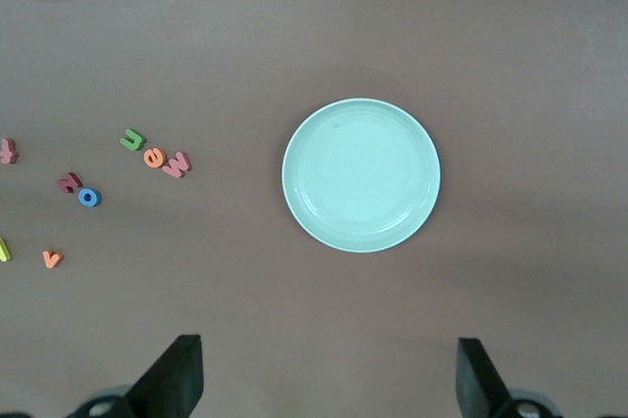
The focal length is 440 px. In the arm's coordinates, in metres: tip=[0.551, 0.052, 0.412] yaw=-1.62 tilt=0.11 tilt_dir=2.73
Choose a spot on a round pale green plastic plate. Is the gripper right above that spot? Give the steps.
Round pale green plastic plate: at (361, 165)
Going straight down, the gripper lands at: (362, 167)
Gap right in the image: about -0.002 m
Gap up in the image: about 0.002 m
Image right, in the arm's axes = (cos(yaw), sin(yaw)) = (cos(-1.62), sin(-1.62)) = (-0.049, -0.999)
Image up, in the arm's axes = (-sin(yaw), cos(yaw)) = (0.999, -0.049)
Move = gap right * image right + gap up * image up = -0.002 * (-0.049, -0.999) + 0.002 * (0.999, -0.049) = (0.002, 0.002) m
Target = tip + move = (0.551, 0.052) + (0.002, 0.002) = (0.553, 0.054) m
Length of the move = sqrt(0.002^2 + 0.002^2) = 0.003 m
Lined up (within 0.02 m)? 0.003 < 0.02, so yes
